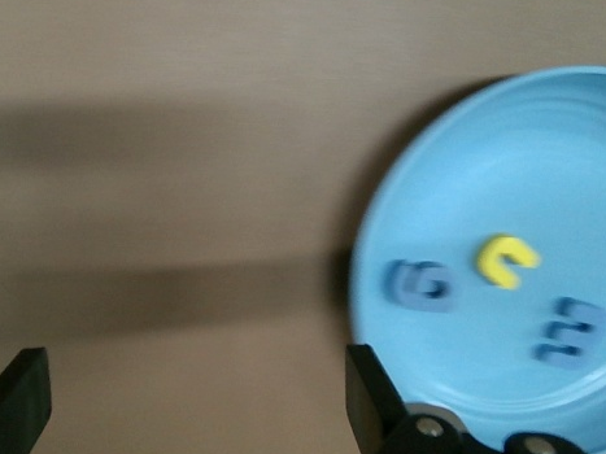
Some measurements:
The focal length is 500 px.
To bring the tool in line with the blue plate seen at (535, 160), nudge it right.
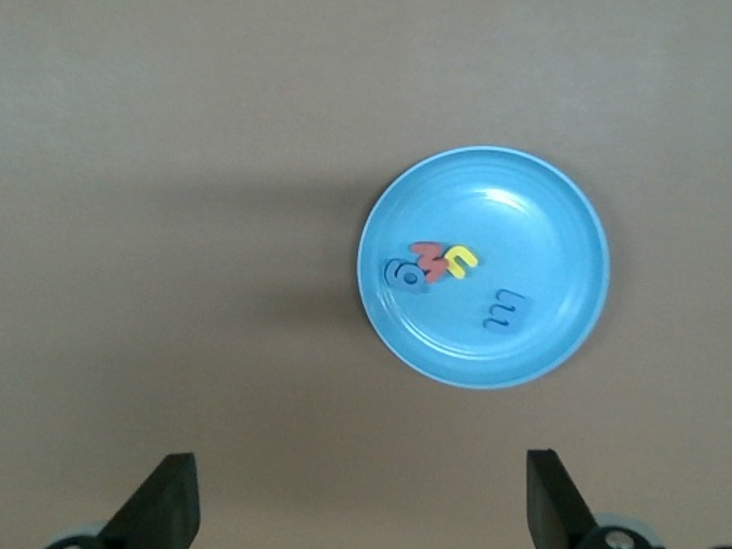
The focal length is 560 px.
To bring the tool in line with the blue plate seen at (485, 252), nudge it right.
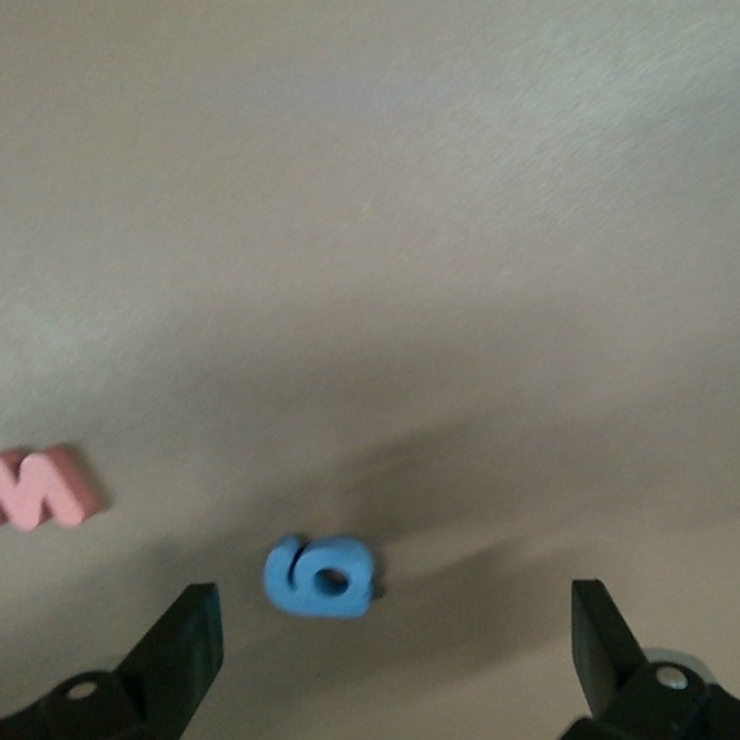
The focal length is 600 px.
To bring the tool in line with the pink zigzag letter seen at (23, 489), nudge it left.
